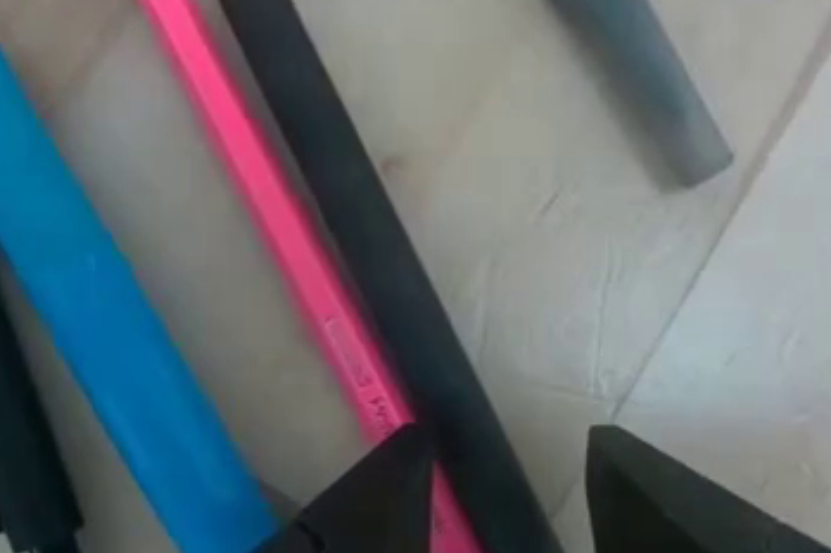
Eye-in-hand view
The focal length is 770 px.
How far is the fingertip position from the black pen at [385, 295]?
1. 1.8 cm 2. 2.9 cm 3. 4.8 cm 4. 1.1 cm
2. 2.9 cm
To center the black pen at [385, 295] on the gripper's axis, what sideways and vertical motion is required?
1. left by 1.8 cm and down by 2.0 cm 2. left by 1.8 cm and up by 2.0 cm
2. left by 1.8 cm and up by 2.0 cm
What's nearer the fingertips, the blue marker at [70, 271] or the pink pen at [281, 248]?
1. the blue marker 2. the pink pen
2. the pink pen
